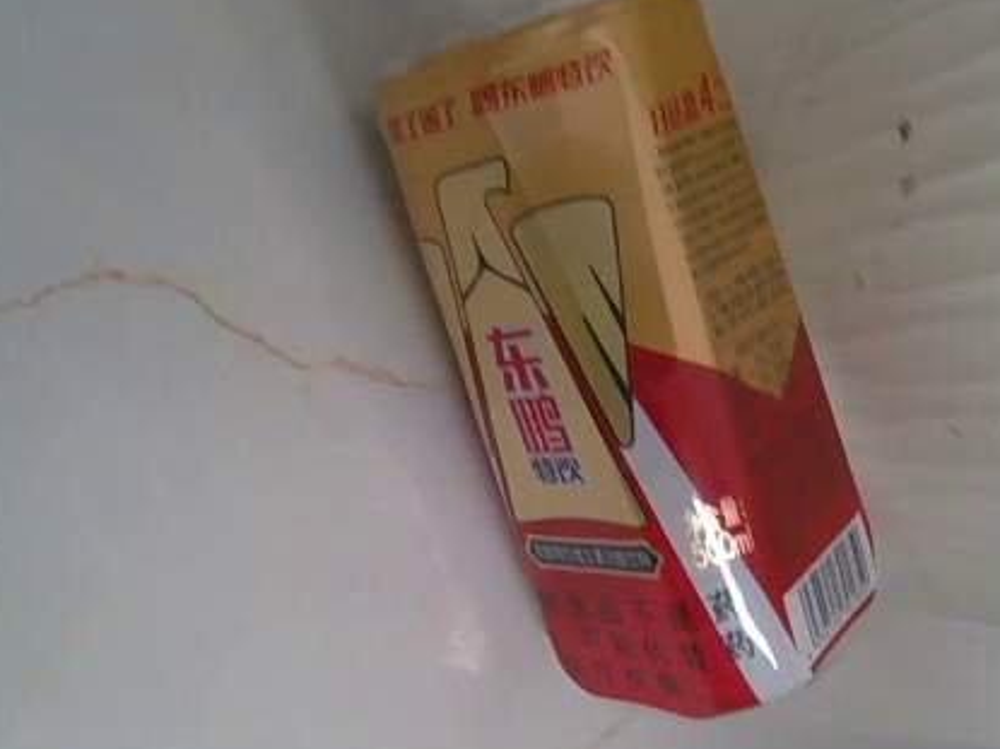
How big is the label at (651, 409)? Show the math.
True span ~ 13.1 cm
Opposite edges: (525, 24), (749, 706)
Apparent span = sqrt((749 - 525)**2 + (706 - 24)**2) = 718 px
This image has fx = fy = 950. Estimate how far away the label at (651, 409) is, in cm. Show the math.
Depth = focal length * true span / apparent span = 950 * 13.1 / 718 = 17.3 cm
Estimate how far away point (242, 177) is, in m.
0.174
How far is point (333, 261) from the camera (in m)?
0.188
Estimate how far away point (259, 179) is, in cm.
17.7
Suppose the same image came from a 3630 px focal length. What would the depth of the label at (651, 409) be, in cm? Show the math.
Depth = focal length * true span / apparent span = 3630 * 13.1 / 718 = 66.2 cm
